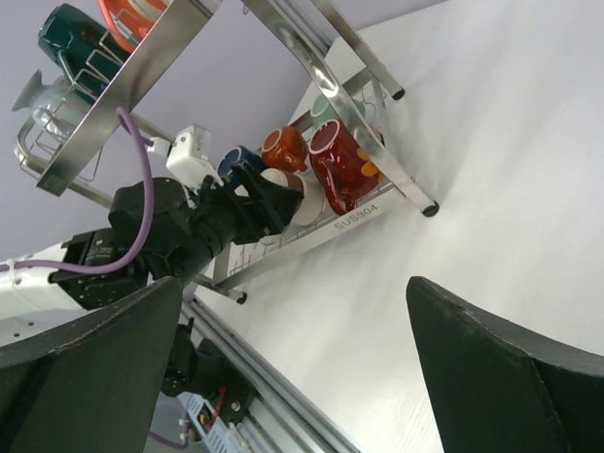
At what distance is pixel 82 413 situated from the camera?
0.266ft

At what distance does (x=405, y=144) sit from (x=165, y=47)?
15.02 inches

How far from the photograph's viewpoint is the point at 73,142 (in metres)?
0.424

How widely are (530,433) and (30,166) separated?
579mm

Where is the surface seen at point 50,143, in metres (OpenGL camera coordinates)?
(-0.319, 0.105, -0.479)

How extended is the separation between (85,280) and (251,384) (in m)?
0.304

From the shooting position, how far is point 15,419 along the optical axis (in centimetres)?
6.2

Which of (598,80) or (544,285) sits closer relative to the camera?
(544,285)

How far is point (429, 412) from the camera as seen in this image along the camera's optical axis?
38.2cm

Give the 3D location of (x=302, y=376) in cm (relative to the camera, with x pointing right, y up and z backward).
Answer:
(0.0, -20.7, -52.1)

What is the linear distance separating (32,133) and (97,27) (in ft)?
0.520

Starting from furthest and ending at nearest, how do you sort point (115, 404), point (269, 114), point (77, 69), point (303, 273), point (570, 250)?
point (269, 114)
point (303, 273)
point (77, 69)
point (570, 250)
point (115, 404)

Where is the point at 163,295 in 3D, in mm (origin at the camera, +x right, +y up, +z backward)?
(-47, -23, -130)

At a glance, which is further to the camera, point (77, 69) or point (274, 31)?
point (77, 69)

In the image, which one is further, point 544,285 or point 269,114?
point 269,114

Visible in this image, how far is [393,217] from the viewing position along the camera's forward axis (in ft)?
1.774

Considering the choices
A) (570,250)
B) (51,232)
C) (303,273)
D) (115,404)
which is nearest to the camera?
(115,404)

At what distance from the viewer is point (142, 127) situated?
2.281ft

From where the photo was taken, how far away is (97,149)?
1.423 ft

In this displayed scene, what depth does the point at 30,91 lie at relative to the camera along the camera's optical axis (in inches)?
18.54

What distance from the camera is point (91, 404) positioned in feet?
0.279

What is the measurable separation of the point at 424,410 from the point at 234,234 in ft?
0.920

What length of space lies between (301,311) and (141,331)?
1.590 ft
